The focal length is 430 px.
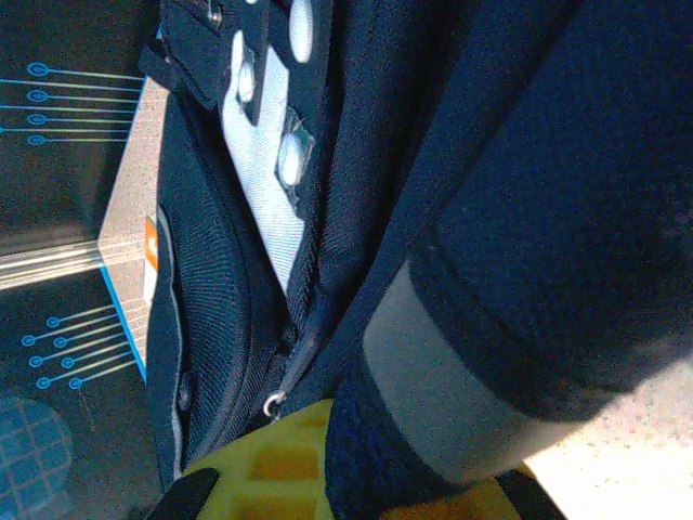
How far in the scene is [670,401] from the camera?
6.42 inches

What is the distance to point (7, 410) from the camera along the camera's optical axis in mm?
623

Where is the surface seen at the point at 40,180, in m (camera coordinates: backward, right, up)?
(-0.544, -0.399, 0.109)

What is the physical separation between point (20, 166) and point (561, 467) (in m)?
0.622

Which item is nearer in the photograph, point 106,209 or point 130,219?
point 130,219

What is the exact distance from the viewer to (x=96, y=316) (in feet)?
2.421

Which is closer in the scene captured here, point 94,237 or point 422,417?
point 422,417

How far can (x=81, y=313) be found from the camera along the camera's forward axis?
72.6cm

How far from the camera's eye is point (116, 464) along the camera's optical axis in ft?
2.202

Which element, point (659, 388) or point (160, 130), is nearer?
point (659, 388)

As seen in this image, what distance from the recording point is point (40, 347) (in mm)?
676

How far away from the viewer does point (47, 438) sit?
0.636 meters

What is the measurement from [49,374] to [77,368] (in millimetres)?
38

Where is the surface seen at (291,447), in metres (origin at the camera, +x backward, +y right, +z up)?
(-0.071, -0.009, -0.031)

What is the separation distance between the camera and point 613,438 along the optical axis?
0.182m

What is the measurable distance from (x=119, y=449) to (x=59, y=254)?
1.119ft

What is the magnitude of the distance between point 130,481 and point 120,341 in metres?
0.229
